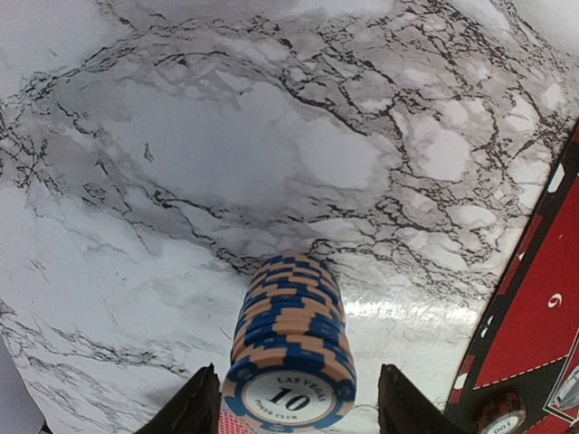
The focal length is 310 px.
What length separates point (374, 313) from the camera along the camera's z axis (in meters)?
0.137

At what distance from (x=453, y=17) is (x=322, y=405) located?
149 millimetres

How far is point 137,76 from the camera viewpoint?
0.340 feet

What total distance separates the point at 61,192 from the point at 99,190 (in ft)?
0.086

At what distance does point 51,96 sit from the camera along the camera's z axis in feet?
0.344

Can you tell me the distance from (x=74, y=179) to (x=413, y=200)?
15.4cm

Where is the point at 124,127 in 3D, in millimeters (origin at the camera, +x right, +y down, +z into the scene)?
(-72, -40, 111)

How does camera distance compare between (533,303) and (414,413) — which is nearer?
(414,413)

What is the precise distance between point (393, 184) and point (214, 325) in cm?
10.6

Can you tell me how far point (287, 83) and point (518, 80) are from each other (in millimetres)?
101

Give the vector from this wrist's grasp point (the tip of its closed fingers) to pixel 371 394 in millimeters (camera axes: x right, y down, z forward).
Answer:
(44, 48, 64)

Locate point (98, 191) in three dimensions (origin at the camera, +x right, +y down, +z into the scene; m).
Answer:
(-0.091, -0.015, 0.120)

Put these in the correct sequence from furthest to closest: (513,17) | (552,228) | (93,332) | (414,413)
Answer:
1. (93,332)
2. (552,228)
3. (513,17)
4. (414,413)

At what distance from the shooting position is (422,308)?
13.6cm

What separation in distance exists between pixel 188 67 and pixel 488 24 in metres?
0.125

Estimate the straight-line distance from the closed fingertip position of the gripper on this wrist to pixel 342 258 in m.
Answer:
0.055

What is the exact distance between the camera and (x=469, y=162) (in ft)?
0.367

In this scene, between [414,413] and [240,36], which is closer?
[414,413]

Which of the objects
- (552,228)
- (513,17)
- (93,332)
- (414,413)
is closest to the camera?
(414,413)

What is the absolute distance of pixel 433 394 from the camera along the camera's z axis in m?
0.158

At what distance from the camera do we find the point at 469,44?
0.313 feet

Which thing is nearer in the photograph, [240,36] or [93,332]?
[240,36]

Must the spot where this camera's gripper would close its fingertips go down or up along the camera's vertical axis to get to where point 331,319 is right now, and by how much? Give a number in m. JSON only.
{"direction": "up", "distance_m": 0.022}

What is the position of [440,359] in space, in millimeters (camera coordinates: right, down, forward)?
(82, 77, 147)

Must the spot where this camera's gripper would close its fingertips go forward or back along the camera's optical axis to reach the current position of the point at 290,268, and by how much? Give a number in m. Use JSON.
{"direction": "forward", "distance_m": 0.021}

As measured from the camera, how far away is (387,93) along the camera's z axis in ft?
0.344

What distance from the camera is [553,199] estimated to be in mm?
112
